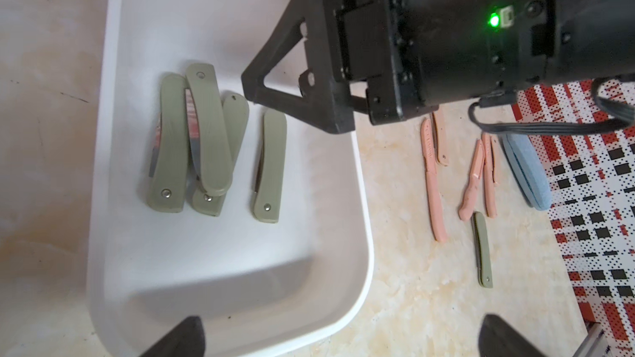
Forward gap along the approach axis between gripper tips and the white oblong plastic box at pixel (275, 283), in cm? 10.4 centimetres
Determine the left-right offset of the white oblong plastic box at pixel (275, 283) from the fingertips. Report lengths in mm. left 51 millimetres
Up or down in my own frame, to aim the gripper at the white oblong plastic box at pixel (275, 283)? down
